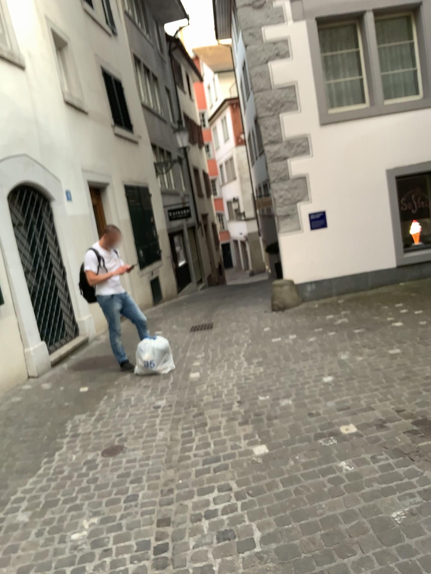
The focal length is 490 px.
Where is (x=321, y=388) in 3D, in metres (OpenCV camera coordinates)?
(0.84, 0.83, 3.91)

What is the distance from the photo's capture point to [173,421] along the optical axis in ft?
12.7

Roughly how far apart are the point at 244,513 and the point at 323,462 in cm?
58

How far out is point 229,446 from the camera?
3.25 m

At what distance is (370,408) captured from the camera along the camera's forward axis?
132 inches

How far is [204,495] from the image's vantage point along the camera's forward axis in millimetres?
2736

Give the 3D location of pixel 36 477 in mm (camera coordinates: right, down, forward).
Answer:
(-1224, 1305, 3291)

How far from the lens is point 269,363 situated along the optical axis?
15.9 feet

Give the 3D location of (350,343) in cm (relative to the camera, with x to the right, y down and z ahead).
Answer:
(137, 59, 495)

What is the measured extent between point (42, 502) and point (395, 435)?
2.18 meters

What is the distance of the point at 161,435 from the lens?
3.65m

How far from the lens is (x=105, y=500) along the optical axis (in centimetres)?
288

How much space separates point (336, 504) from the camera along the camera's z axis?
2395 mm

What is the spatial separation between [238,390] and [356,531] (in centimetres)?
216

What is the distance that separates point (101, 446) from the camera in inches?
143
